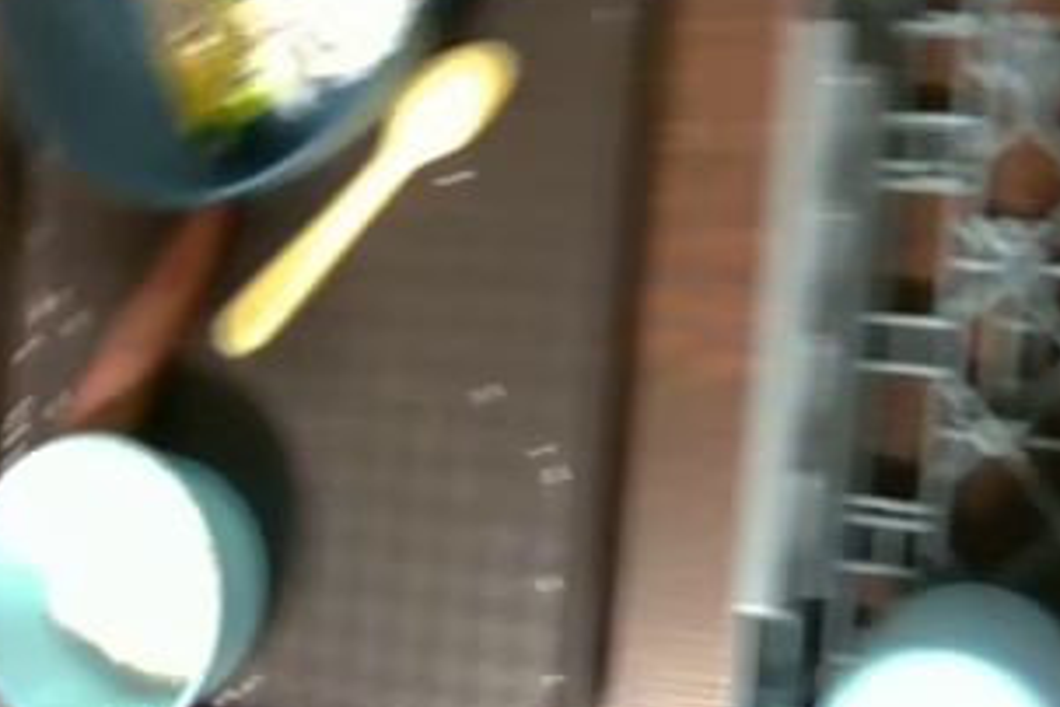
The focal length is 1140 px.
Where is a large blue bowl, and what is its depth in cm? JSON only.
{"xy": [68, 12], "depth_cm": 46.0}
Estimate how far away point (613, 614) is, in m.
0.421
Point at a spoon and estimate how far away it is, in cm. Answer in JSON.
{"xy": [449, 99], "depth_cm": 43.0}
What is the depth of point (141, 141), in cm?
45.3
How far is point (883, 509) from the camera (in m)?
0.377
